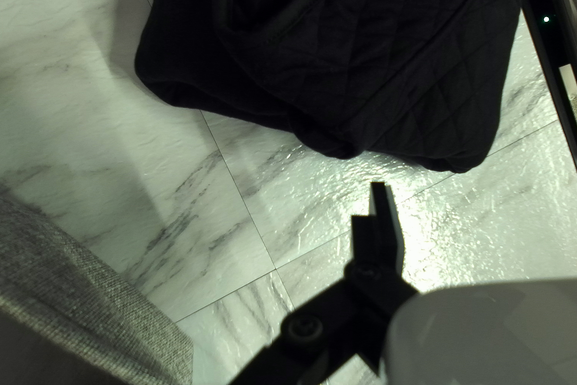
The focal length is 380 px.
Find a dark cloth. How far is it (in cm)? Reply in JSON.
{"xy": [372, 75], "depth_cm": 20.5}
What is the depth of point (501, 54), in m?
0.25
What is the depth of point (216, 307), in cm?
26.5
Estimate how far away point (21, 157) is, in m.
0.23
